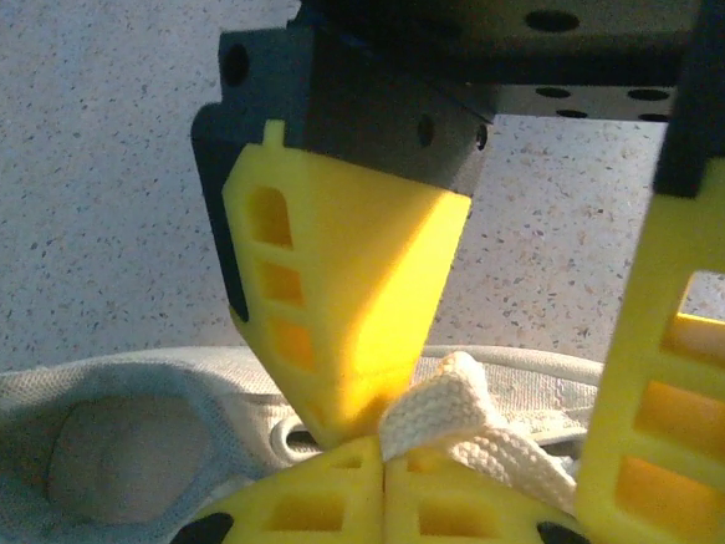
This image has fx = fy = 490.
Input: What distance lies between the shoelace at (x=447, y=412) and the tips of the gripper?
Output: 2.2 centimeters.
